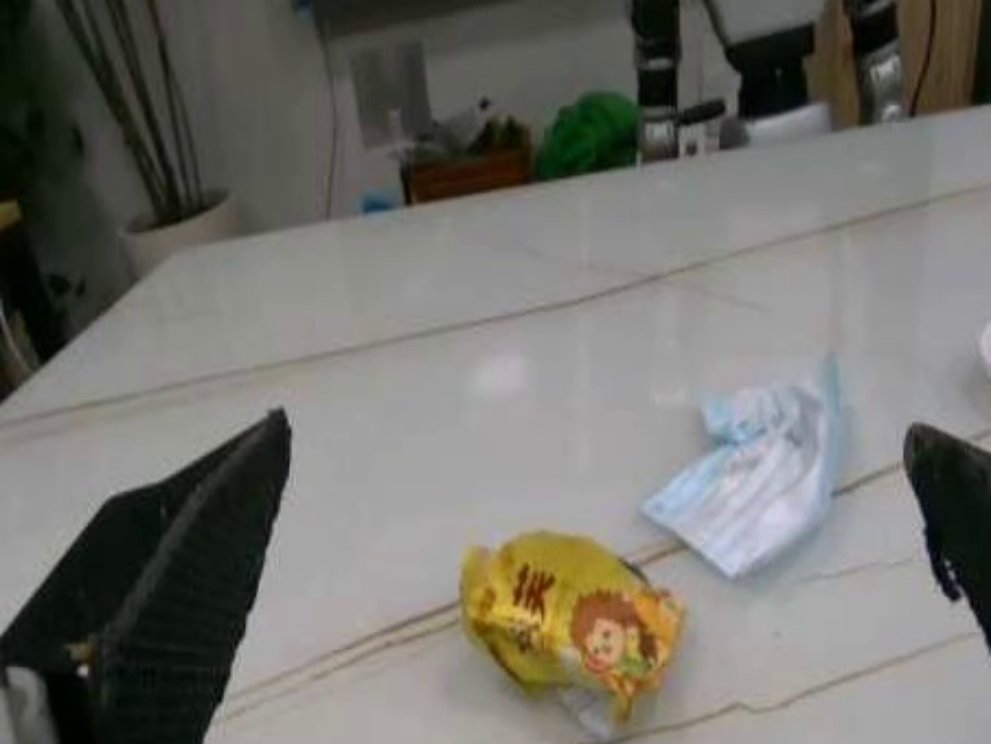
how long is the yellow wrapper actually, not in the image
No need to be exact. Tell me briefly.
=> 10 cm, roughly.
